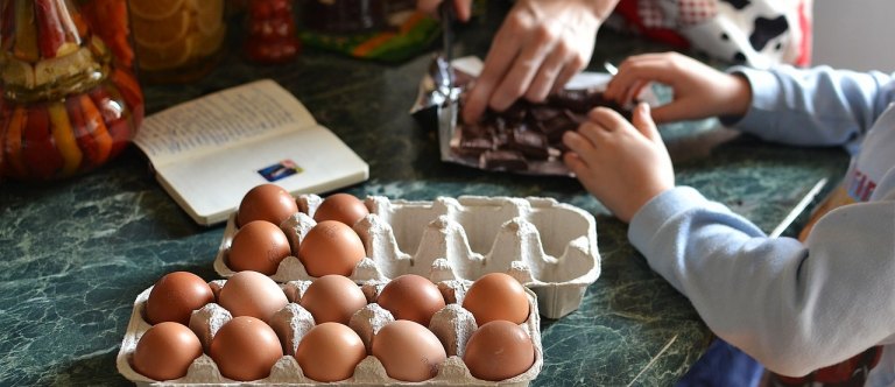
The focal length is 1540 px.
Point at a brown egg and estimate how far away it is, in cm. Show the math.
Position in the image: (408, 351)
Opposite edges: (373, 336), (441, 364)
Apparent size = √((441 - 373)² + (364 - 336)²) = 74 px
True size ≈ 4.3 cm
Depth = focal length · true size / apparent size = 1540 · 4.3 / 74 = 89.5 cm
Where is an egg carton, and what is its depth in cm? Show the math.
Position in the image: (463, 244)
Opposite edges: (225, 233), (599, 254)
Apparent size = √((599 - 225)² + (254 - 233)²) = 375 px
True size ≈ 25.0 cm
Depth = focal length · true size / apparent size = 1540 · 25.0 / 375 = 102.7 cm
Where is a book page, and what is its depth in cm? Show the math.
Position in the image: (252, 168)
Opposite edges: (168, 189), (354, 154)
Apparent size = √((354 - 168)² + (189 - 154)²) = 189 px
True size ≈ 14.3 cm
Depth = focal length · true size / apparent size = 1540 · 14.3 / 189 = 116.5 cm
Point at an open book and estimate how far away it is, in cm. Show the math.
Position in the image: (244, 149)
Opposite edges: (134, 142), (367, 166)
Apparent size = √((367 - 134)² + (166 - 142)²) = 234 px
True size ≈ 18.0 cm
Depth = focal length · true size / apparent size = 1540 · 18.0 / 234 = 118.5 cm
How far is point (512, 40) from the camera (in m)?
1.229
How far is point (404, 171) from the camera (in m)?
1.178
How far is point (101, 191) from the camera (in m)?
1.138
